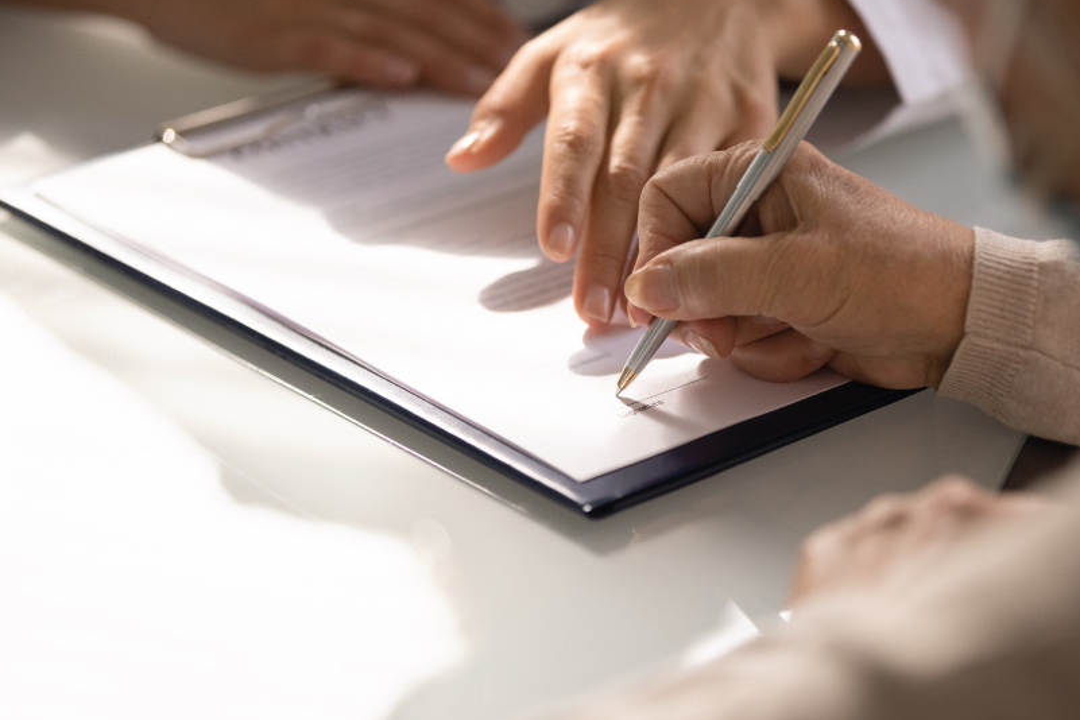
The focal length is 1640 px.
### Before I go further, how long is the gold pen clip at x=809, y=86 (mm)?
41

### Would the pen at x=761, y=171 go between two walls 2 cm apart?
yes

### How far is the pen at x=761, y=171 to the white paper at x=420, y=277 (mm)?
134

